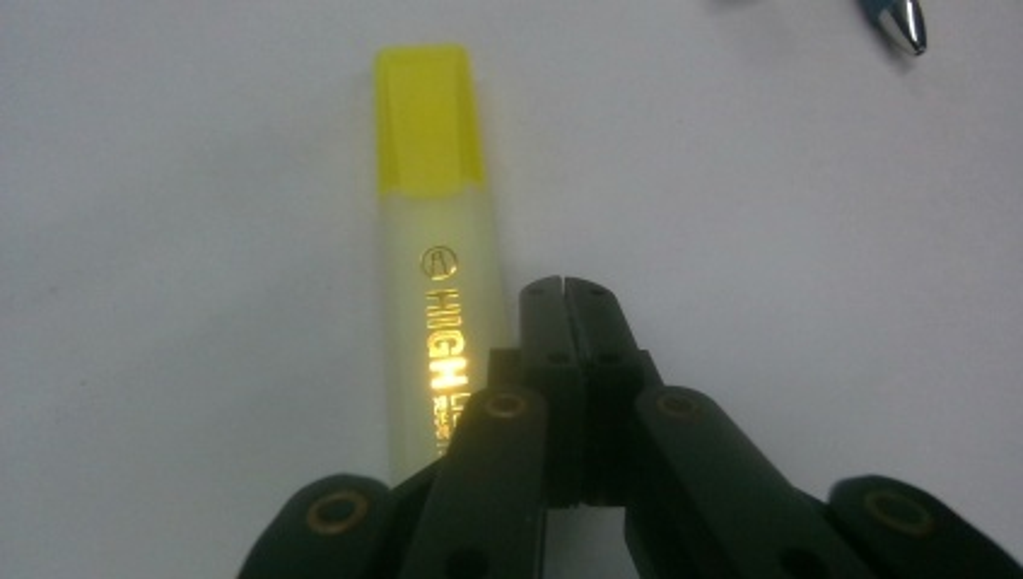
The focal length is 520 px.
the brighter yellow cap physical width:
21 mm
